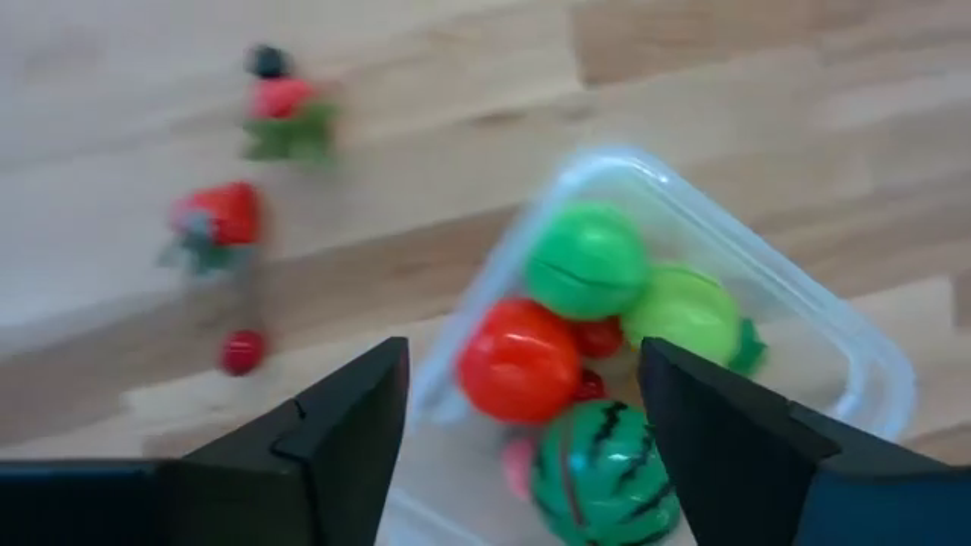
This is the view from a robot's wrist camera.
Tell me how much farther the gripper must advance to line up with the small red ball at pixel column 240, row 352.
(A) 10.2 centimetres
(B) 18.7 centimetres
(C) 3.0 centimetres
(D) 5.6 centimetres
(A)
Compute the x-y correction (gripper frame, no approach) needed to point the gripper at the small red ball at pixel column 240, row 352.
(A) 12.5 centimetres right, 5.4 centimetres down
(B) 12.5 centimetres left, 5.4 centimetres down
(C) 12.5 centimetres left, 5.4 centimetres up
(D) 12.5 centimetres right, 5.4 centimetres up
(B)
